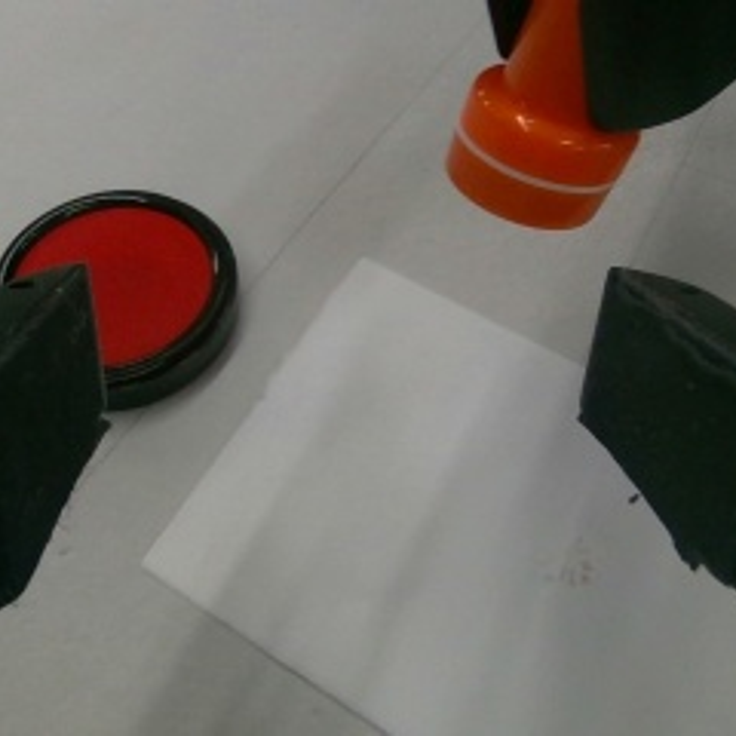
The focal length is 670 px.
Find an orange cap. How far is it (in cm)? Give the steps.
Pixel: (532, 164)
Opposite edges: (482, 71), (622, 165)
Apparent size = √((622 − 482)² + (165 − 71)²) = 169 px
True size ≈ 2.4 cm
Distance = focal length × true size ÷ apparent size = 670 × 2.4 ÷ 169 = 9.5 cm
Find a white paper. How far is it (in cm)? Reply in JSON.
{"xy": [412, 535], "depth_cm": 15.9}
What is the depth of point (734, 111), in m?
0.239
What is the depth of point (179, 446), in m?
0.172
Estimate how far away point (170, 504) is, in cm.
16.4
